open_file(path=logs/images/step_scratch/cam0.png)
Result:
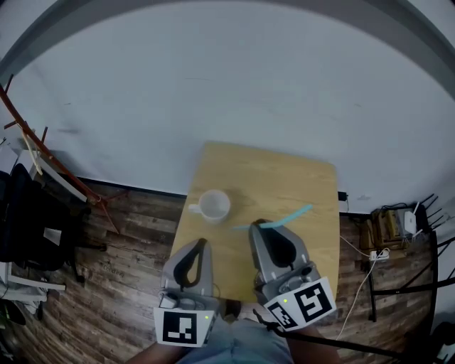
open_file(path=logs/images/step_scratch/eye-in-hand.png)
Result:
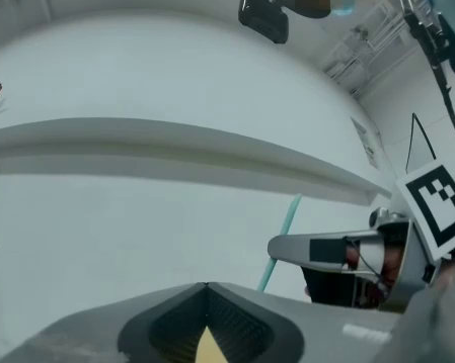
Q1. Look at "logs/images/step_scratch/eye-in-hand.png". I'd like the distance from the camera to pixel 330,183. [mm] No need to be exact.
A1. Around 1006 millimeters

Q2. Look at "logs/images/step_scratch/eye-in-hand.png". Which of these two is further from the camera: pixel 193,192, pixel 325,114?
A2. Pixel 325,114

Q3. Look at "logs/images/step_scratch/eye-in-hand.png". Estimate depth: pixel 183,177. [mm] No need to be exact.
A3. Around 600 millimeters

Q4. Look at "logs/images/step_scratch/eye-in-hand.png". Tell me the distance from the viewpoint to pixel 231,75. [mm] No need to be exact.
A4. Around 739 millimeters

